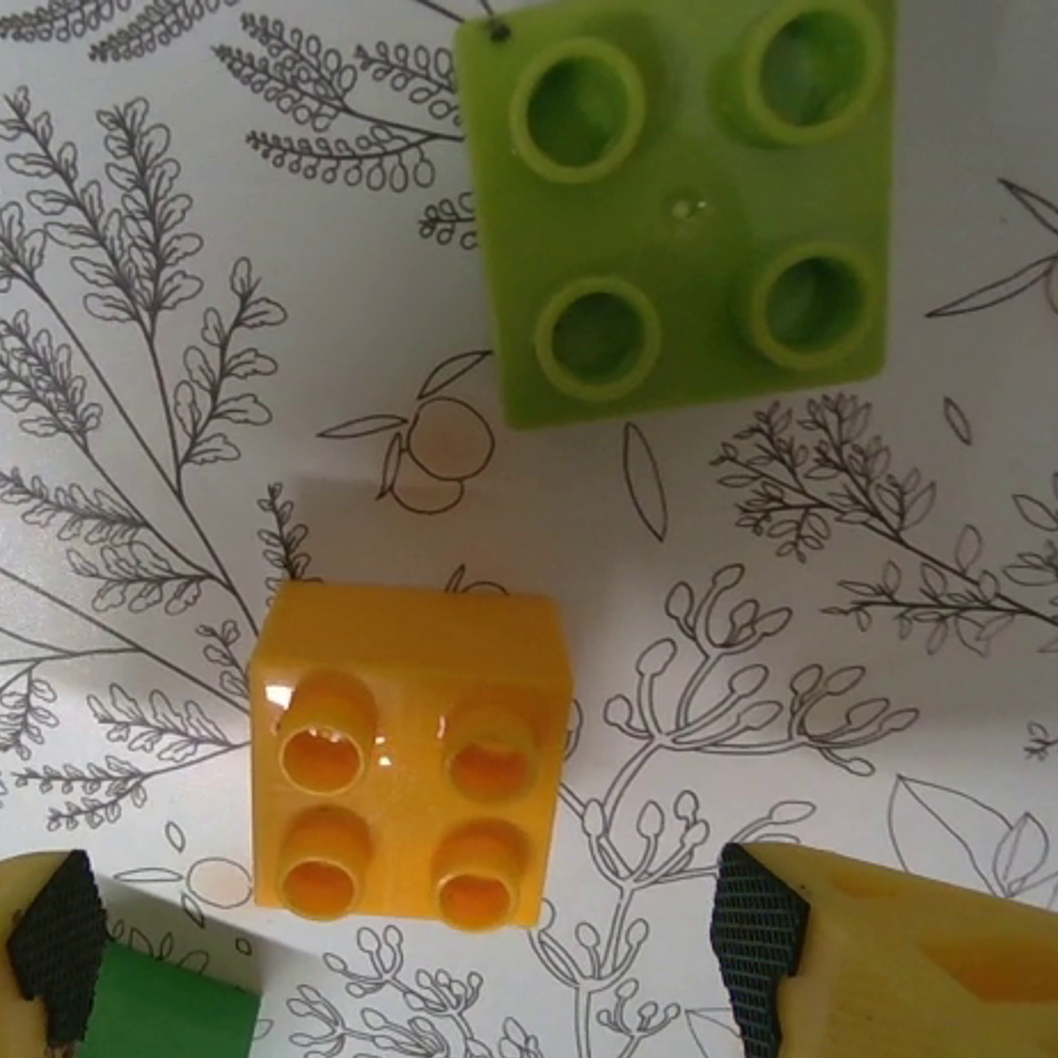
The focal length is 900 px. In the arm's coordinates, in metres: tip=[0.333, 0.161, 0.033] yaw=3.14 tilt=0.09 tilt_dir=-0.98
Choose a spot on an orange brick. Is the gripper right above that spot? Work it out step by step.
Orange brick: pixel (404, 745)
Spot straight below the gripper: (410, 878)
Gap right in the image ≈ -0.001 m
Gap up in the image ≈ 0.016 m
Image right, in the arm's axes = (cos(yaw), sin(yaw)) = (cos(3.14), sin(3.14)) = (-1.000, 0.002)
Image up, in the arm's axes = (-sin(yaw), cos(yaw)) = (-0.002, -1.000)
Move = gap right × image right + gap up × image up = -0.001 × (-1.000, 0.002) + 0.016 × (-0.002, -1.000) = (0.001, -0.016) m
Target = tip + move = (0.333, 0.161) + (0.001, -0.016) = (0.334, 0.145) m
Distance to move = √(0.001² + (-0.016)²) = 0.016 m
Lined up (within 0.02 m)? 0.016 < 0.02, so yes
